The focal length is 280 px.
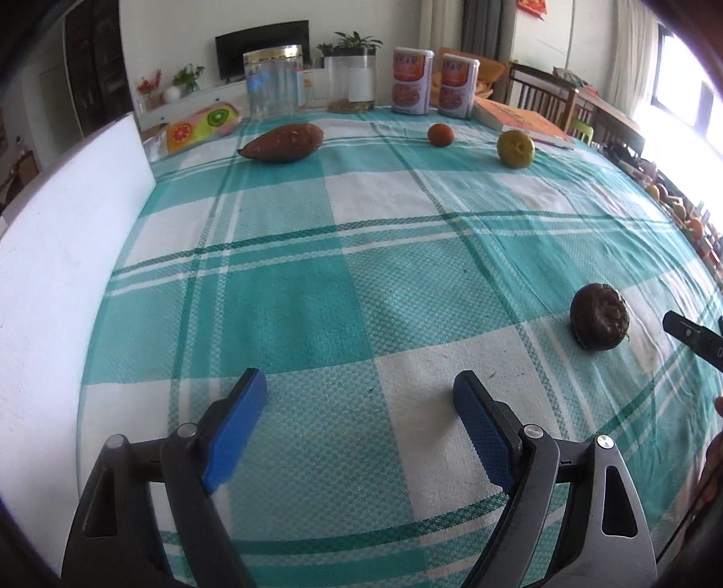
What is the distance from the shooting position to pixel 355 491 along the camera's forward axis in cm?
8.9

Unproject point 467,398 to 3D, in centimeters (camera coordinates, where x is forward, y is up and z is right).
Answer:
(9.7, -3.8, 4.2)

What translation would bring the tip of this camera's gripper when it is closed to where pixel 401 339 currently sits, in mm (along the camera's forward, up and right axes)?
(0, 16, 21)

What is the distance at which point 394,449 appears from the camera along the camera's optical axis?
0.100m

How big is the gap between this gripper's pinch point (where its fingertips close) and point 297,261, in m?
0.076

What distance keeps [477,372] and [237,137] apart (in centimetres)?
39.9

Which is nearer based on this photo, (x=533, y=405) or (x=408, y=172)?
(x=533, y=405)

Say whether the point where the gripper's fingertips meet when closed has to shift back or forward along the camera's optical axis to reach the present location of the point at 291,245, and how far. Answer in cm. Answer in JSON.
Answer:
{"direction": "forward", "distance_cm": 4.3}

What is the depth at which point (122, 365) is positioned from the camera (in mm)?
115

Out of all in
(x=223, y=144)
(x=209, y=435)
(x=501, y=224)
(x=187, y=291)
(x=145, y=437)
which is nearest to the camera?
(x=209, y=435)

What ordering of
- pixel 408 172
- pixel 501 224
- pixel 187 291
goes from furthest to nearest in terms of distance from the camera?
pixel 408 172 > pixel 501 224 > pixel 187 291

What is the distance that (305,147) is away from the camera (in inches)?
9.21

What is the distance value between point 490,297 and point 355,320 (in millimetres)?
78

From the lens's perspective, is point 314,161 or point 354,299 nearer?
point 354,299

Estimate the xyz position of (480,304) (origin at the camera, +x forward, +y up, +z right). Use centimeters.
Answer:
(14.4, -0.3, 6.8)

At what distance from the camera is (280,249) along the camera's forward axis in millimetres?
171

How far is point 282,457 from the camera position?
9.7 cm

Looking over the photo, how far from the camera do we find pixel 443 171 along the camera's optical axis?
0.798ft

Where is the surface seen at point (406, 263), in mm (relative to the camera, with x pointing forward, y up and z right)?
(162, 22, 29)

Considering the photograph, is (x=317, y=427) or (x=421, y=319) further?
(x=421, y=319)

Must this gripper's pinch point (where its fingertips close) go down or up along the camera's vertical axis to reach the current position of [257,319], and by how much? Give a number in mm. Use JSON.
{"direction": "up", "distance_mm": 24}

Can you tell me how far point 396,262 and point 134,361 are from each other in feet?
0.541

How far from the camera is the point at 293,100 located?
34.0cm

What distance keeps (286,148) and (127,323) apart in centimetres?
20.3

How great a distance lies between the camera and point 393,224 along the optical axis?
0.186m

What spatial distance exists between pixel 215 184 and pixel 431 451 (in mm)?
279

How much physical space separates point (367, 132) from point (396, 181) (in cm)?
13.7
